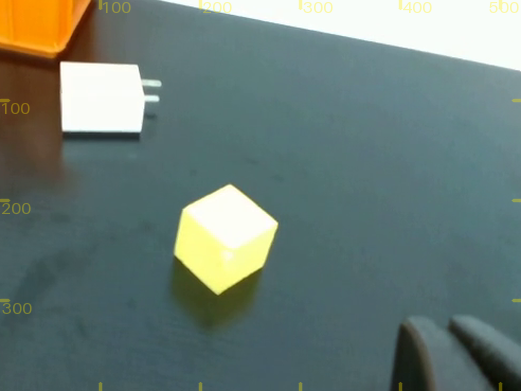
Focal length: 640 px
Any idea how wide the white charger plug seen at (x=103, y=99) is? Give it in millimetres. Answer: approximately 47 mm
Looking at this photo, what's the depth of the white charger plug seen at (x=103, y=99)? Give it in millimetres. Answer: approximately 410 mm
